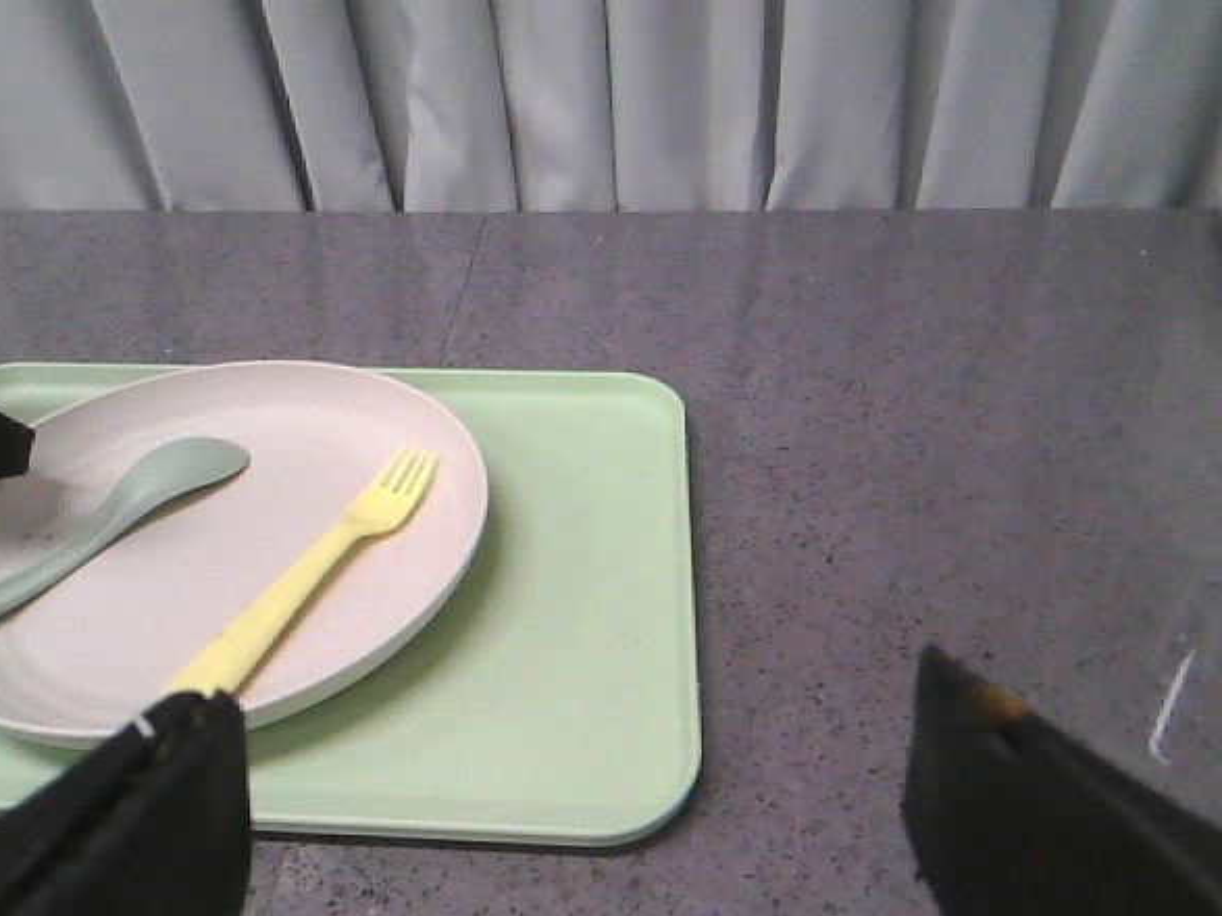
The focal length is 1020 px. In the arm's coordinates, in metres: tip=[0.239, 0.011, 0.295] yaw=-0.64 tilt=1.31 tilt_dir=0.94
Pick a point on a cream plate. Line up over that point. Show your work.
Cream plate: pixel (67, 667)
Going straight down, the gripper lands: below the image
Error right in the image: about -0.189 m
Error up in the image: about 0.191 m
Image right, in the arm's axes = (cos(yaw), sin(yaw)) = (cos(-0.64), sin(-0.64)) = (0.802, -0.597)
Image up, in the arm's axes = (-sin(yaw), cos(yaw)) = (0.597, 0.802)
Move = error right * image right + error up * image up = -0.189 * (0.802, -0.597) + 0.191 * (0.597, 0.802) = (-0.038, 0.266) m
Goal = tip + move = (0.239, 0.011) + (-0.038, 0.266) = (0.201, 0.277) m
Length of the move = sqrt((-0.038)^2 + 0.266^2) = 0.269 m
Already lined up (within 0.02 m)? 0.269 >= 0.02, so no
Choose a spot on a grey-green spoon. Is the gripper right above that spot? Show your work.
Grey-green spoon: pixel (184, 467)
Going straight down, the gripper lands: below the image
Error right in the image: about -0.172 m
Error up in the image: about 0.292 m
Image right, in the arm's axes = (cos(yaw), sin(yaw)) = (cos(-0.64), sin(-0.64)) = (0.802, -0.597)
Image up, in the arm's axes = (-sin(yaw), cos(yaw)) = (0.597, 0.802)
Move = error right * image right + error up * image up = -0.172 * (0.802, -0.597) + 0.292 * (0.597, 0.802) = (0.036, 0.337) m
Goal = tip + move = (0.239, 0.011) + (0.036, 0.337) = (0.275, 0.348) m
Length of the move = sqrt(0.036^2 + 0.337^2) = 0.339 m
Lined up (within 0.02 m)? 0.339 >= 0.02, so no
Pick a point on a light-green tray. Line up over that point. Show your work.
Light-green tray: pixel (536, 719)
Going straight down, the gripper lands: below the image
Error right in the image: about -0.019 m
Error up in the image: about 0.163 m
Image right, in the arm's axes = (cos(yaw), sin(yaw)) = (cos(-0.64), sin(-0.64)) = (0.802, -0.597)
Image up, in the arm's axes = (-sin(yaw), cos(yaw)) = (0.597, 0.802)
Move = error right * image right + error up * image up = -0.019 * (0.802, -0.597) + 0.163 * (0.597, 0.802) = (0.082, 0.142) m
Goal = tip + move = (0.239, 0.011) + (0.082, 0.142) = (0.321, 0.153) m
Length of the move = sqrt(0.082^2 + 0.142^2) = 0.164 m
Already lined up (within 0.02 m)? 0.164 >= 0.02, so no
